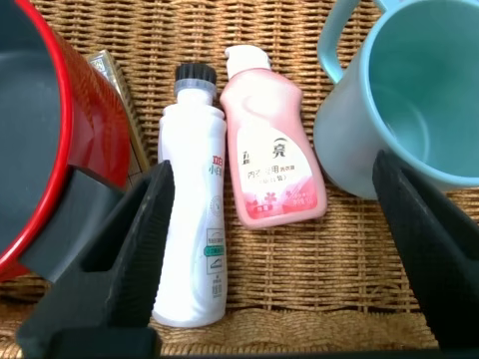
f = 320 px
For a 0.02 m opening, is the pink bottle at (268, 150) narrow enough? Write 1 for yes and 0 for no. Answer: 0
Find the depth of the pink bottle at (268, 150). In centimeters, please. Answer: 18.4 cm
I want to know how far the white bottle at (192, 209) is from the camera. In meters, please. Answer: 0.179 m
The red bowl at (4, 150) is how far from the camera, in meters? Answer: 0.173 m
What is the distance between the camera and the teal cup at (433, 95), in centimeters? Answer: 17.8 cm
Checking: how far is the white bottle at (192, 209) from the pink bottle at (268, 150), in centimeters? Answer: 5.5 cm
